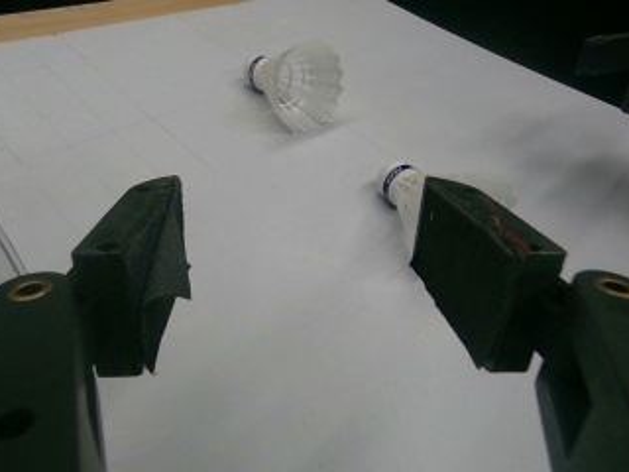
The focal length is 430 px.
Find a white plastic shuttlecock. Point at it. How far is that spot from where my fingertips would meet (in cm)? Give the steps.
Where the fingertips would meet: at (298, 218), depth ≈ 10.8 cm
White plastic shuttlecock: at (297, 75), depth ≈ 30.9 cm
Ahead = object depth − fingertip depth = 30.9 − 10.8 = 20.1 cm
Right of the fingertips ≈ 0.8 cm
Down from the fingertips ≈ -11.2 cm
Total distance = √(ahead² + right² + down²) = √(20.1² + 0.8² + (-11.2)²) = 23.0 cm
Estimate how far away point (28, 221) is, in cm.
22.0
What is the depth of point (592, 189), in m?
0.33
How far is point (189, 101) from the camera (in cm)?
32.4
